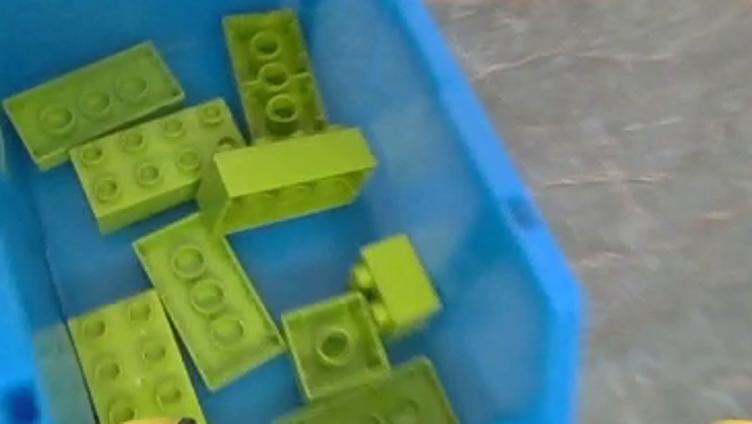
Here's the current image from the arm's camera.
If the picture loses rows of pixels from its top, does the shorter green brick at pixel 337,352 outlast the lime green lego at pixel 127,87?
yes

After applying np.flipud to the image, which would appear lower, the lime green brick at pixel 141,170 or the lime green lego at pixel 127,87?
the lime green lego

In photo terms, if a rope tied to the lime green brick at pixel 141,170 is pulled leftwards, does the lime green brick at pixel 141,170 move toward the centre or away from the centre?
away from the centre

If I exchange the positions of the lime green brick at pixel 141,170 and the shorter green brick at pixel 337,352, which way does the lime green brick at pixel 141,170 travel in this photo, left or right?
right

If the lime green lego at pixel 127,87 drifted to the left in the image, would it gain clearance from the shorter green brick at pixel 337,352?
yes

